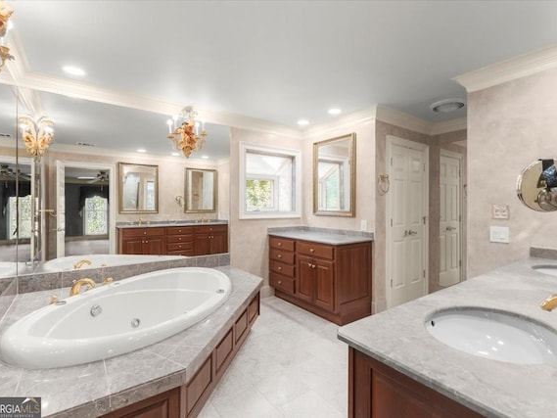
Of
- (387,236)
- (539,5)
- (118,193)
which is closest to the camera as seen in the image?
(539,5)

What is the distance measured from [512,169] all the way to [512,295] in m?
1.47

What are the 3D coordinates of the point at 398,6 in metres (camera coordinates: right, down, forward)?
(0.69, -1.16, 1.52)

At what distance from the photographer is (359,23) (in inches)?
66.1

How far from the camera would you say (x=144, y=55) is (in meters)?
2.08

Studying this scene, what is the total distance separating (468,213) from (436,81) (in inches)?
49.3

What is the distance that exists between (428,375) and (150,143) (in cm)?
309

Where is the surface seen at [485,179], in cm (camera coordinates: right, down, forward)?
(178, -25, 225)

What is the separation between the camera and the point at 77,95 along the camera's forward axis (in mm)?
2549

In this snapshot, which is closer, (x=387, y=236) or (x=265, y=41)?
(x=265, y=41)

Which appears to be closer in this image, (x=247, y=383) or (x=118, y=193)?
(x=247, y=383)

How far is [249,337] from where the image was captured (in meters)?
2.61

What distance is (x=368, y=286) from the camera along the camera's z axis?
3143mm

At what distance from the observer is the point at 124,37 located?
1865 mm

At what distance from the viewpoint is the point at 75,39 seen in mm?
1895

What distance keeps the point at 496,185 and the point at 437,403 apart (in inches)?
86.6

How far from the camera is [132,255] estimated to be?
108 inches

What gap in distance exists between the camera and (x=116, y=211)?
8.91 feet

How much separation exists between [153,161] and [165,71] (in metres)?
0.98

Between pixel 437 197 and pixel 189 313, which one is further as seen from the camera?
pixel 437 197

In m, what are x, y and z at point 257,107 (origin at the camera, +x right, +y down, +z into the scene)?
(-0.23, -1.16, 3.10)

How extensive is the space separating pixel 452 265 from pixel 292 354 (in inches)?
121

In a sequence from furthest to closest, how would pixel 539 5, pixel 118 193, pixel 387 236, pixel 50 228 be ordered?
pixel 387 236 > pixel 118 193 > pixel 50 228 > pixel 539 5
